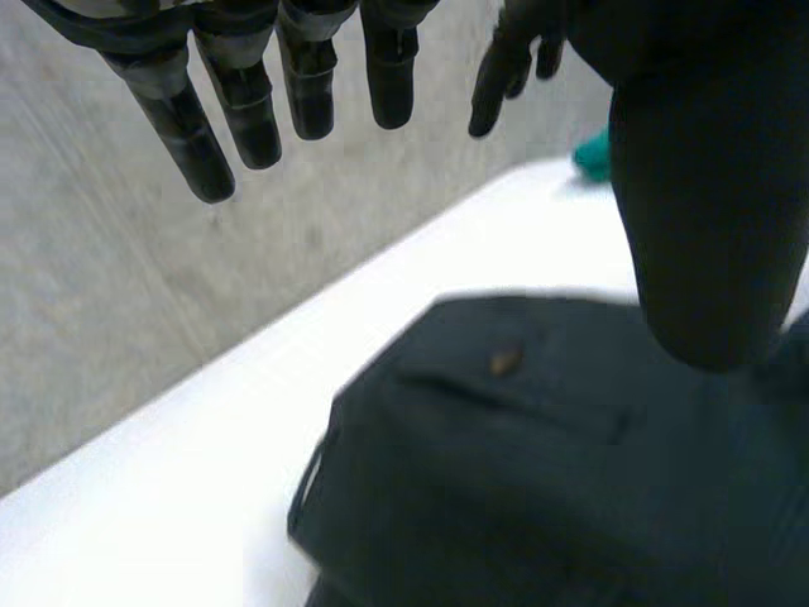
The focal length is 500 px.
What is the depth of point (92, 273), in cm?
55.6
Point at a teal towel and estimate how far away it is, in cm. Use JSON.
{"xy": [590, 157], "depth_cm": 63.0}
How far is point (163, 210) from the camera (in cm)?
59.3
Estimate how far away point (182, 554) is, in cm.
32.0
